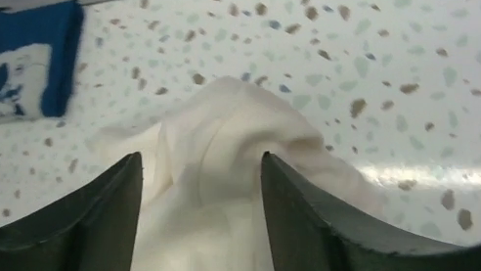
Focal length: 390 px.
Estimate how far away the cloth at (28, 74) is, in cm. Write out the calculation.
Physical size ~ 20.5 cm
Edge pixels: (23, 118), (38, 8)
Size in pixels = sqrt((38 - 23)**2 + (118 - 8)**2) = 111 px
Distance = focal length * physical size / size in pixels = 390 * 20.5 / 111 = 72.0 cm
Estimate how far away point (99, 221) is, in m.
0.090
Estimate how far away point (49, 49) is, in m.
0.655
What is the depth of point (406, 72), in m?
0.437
